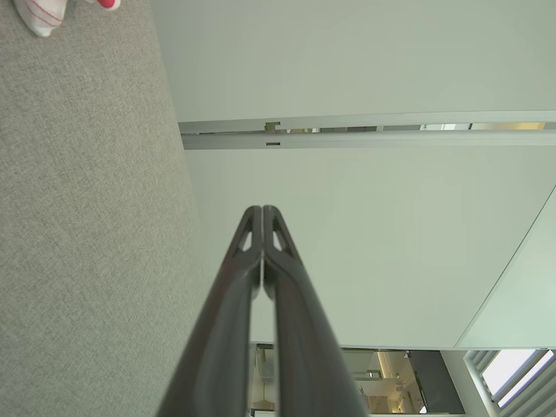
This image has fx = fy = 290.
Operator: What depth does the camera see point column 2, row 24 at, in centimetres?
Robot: 12.4
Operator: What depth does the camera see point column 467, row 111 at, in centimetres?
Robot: 66.4
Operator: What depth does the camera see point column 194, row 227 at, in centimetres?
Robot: 42.4
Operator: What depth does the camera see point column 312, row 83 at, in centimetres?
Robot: 62.2
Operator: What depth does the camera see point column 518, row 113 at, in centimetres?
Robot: 66.8
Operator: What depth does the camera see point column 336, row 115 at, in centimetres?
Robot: 66.5
